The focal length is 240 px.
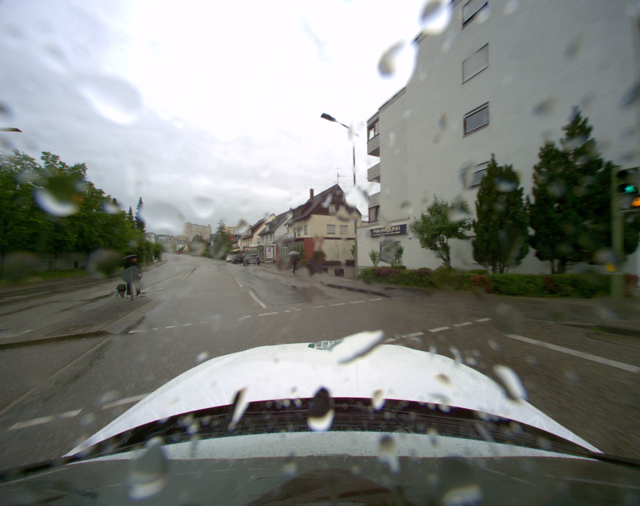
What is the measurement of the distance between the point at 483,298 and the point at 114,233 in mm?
35161

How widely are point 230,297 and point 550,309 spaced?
32.2 feet

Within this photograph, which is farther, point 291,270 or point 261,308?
point 291,270

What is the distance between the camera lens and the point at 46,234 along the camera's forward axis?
19025 millimetres

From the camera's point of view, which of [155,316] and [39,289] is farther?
[39,289]

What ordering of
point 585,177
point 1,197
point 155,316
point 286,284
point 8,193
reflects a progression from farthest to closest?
point 8,193 > point 1,197 > point 286,284 > point 585,177 > point 155,316

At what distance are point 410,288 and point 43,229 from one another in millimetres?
24498

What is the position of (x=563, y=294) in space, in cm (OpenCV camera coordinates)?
(706, 125, 706)

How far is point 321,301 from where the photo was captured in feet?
25.4

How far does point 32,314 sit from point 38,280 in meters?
15.9

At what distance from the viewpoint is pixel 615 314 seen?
194 inches

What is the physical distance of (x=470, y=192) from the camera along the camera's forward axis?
12.0 meters

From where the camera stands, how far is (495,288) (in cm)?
786

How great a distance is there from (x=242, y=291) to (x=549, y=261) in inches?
495

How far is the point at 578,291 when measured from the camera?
696 centimetres

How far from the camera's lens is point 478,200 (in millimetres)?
8775

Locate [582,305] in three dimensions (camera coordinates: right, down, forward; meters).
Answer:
(6.32, 1.31, 5.87)

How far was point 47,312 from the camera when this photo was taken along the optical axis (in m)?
7.78

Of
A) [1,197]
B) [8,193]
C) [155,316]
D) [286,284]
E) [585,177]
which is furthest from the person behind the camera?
[8,193]

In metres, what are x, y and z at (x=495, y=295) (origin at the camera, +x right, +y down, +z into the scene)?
(5.27, 1.34, 7.40)

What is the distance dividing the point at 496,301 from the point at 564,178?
14.6 ft

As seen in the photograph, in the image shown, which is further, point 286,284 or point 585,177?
point 286,284

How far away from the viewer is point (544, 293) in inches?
282
